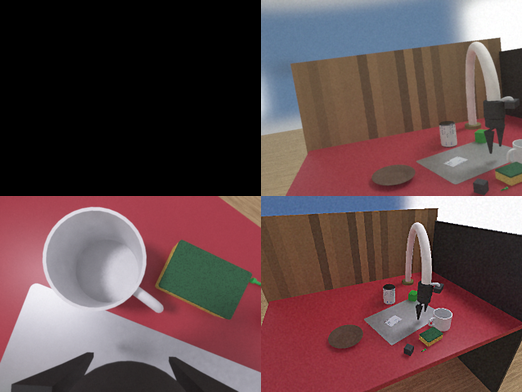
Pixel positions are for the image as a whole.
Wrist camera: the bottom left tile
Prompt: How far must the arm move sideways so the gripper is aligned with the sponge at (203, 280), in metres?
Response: Just about 0.084 metres to the right.

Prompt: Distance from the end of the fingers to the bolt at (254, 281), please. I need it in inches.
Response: About 7.4 inches from the bolt at (254, 281).

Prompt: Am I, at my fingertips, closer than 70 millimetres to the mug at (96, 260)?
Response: nope

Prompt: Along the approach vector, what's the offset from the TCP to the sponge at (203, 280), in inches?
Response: Around 0.7 inches forward.

